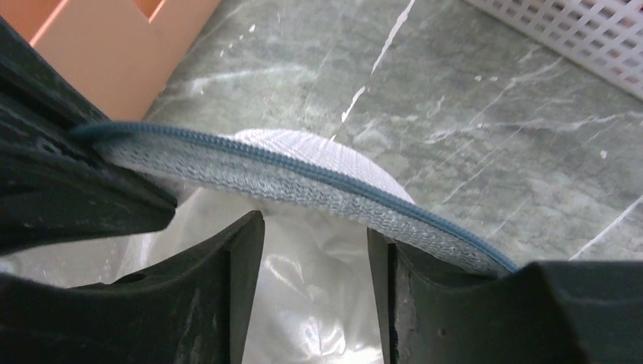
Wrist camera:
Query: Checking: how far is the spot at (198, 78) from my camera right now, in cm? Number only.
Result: 25.0
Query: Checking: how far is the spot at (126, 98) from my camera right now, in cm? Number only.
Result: 22.6
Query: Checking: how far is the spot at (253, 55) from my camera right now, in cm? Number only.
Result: 25.0
